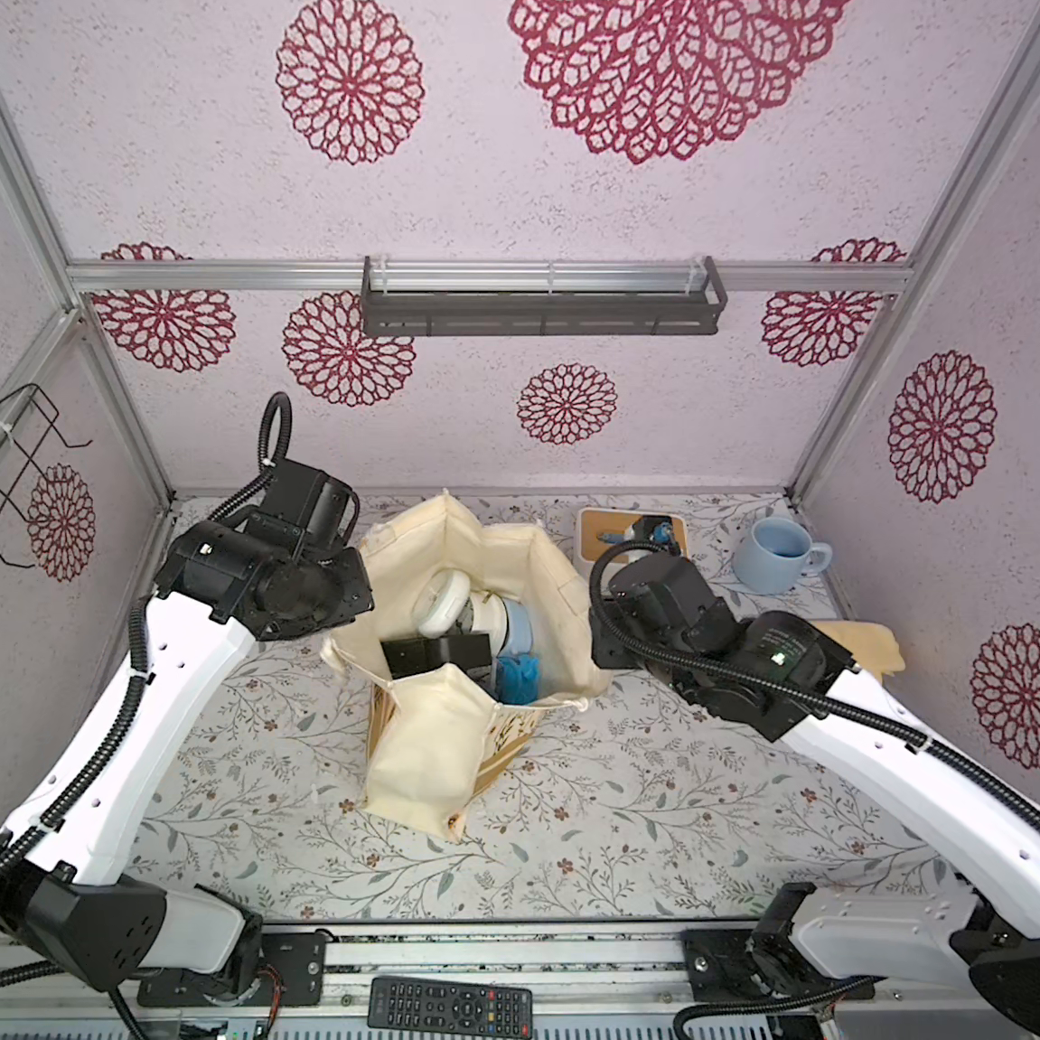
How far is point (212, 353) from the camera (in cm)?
105.6
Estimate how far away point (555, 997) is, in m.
0.746
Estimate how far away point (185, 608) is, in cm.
45.7
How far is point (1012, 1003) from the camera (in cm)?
44.4
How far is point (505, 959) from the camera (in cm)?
76.6
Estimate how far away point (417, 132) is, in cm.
81.9
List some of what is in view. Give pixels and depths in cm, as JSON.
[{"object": "black remote control", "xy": [492, 1011], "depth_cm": 71.9}]
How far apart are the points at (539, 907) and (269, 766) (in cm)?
39.1
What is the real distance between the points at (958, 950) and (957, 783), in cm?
15.0
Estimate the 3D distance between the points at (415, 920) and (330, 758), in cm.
23.1
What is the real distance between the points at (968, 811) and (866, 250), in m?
0.831
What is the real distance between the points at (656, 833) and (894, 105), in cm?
93.4
